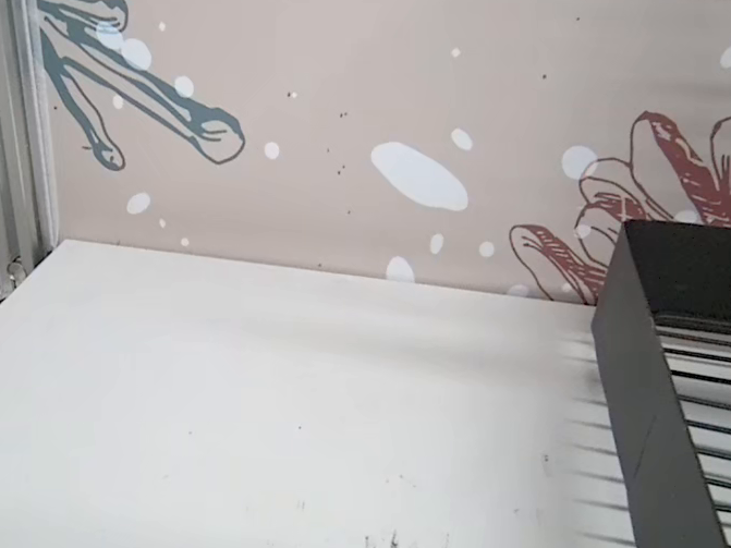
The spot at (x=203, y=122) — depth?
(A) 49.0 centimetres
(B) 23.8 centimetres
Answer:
A
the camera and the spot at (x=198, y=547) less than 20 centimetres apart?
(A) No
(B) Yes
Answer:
A
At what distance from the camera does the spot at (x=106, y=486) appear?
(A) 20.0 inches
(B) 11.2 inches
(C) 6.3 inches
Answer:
B
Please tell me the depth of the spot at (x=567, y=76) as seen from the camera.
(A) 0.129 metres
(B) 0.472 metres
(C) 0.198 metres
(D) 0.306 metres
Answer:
B
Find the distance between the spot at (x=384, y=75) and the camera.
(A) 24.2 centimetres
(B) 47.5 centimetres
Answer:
B
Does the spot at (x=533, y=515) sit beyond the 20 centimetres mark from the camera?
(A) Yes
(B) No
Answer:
A
